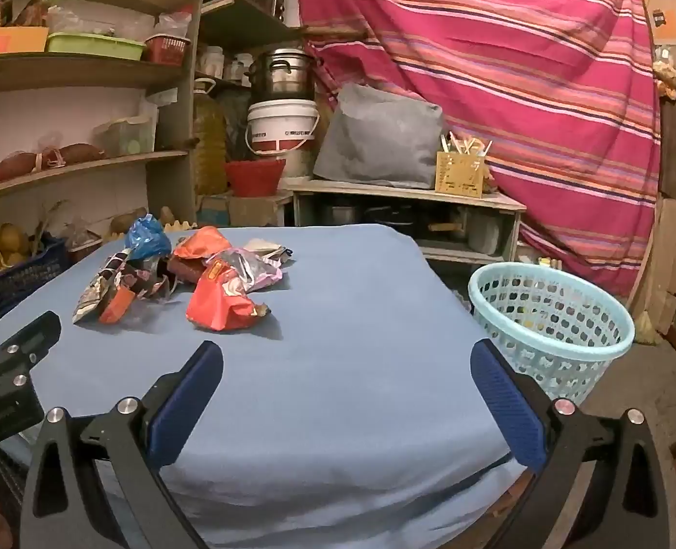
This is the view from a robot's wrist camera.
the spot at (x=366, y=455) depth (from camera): 16.9 cm
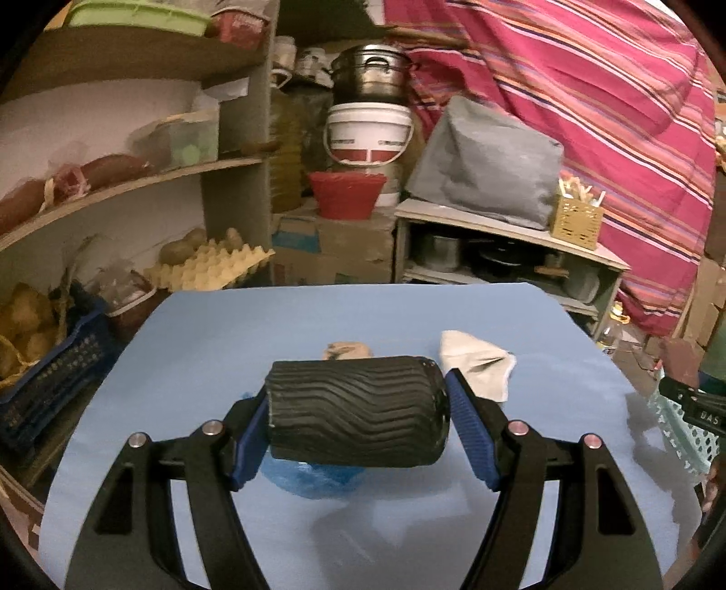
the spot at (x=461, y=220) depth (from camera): 69.5 cm
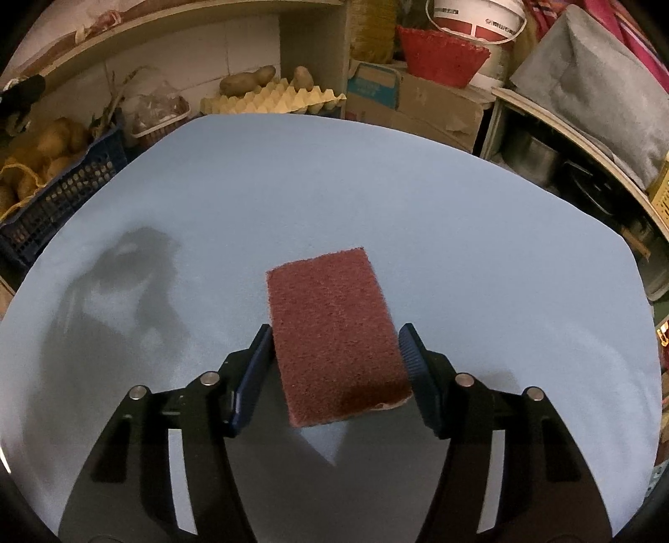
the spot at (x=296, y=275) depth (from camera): 13.1 cm
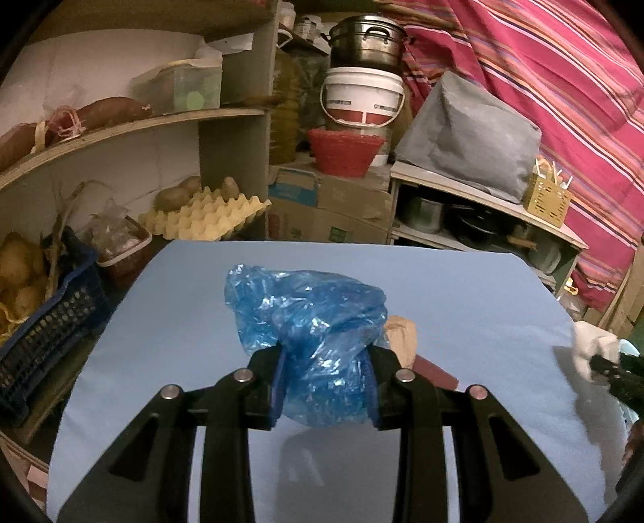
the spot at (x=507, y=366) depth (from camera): 21.1 cm
